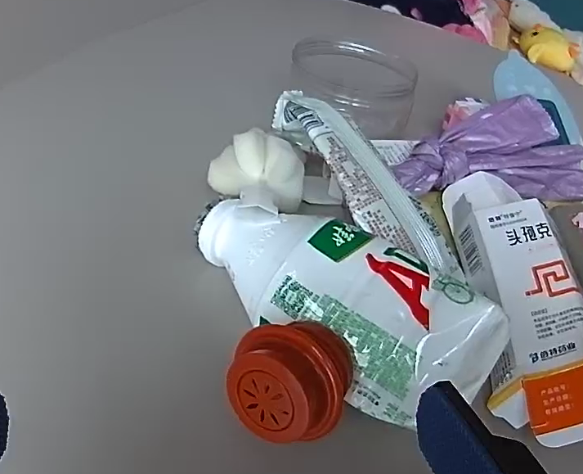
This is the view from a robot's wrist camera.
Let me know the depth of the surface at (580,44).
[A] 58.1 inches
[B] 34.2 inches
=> [A]
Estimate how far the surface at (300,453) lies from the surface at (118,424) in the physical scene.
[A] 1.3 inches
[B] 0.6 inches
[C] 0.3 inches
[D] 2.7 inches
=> [D]
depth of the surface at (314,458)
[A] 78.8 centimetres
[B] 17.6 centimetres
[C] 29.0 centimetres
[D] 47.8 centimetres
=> [B]
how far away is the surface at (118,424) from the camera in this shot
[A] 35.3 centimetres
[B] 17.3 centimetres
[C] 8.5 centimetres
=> [B]
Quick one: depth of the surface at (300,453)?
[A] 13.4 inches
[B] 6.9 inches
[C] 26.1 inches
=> [B]
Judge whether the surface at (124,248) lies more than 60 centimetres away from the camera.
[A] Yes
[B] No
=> [B]
